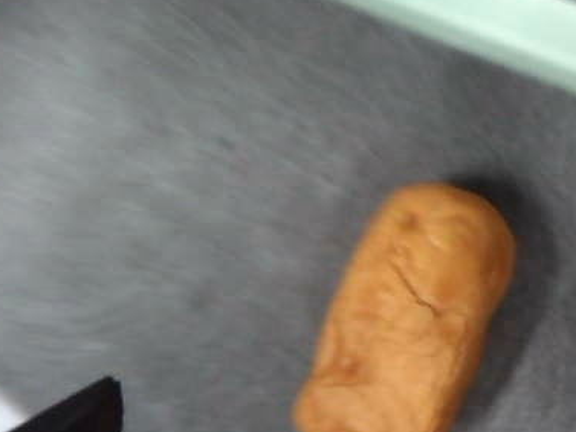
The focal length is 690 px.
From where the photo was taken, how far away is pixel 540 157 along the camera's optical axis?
0.754ft

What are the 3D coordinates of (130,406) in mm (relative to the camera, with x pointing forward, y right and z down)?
(285, -63, 77)

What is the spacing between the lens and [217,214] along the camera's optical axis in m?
0.28

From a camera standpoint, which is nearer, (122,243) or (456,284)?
(456,284)

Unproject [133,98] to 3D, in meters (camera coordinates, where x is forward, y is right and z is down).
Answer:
(0.306, -0.066, -0.050)

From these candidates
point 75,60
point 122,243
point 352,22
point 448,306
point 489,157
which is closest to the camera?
point 448,306

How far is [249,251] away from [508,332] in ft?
0.34

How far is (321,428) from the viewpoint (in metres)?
0.20

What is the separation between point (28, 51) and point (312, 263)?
176 millimetres

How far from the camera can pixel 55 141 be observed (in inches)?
12.63

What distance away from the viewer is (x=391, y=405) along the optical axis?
194 millimetres

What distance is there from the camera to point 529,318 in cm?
22.4

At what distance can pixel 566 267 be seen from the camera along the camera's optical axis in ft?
0.73

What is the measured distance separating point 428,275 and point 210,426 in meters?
0.12

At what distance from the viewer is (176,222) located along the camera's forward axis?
0.945 feet

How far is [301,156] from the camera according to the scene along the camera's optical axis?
268 millimetres

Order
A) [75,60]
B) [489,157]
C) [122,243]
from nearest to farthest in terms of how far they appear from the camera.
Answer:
[489,157]
[122,243]
[75,60]

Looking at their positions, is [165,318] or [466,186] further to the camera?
[165,318]

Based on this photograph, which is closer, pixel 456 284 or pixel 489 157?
pixel 456 284

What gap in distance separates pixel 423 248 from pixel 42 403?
0.19 meters

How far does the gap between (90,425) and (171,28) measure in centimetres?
22.2

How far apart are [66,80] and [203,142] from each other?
80 millimetres

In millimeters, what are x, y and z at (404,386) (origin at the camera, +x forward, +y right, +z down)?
(192, 33, 49)
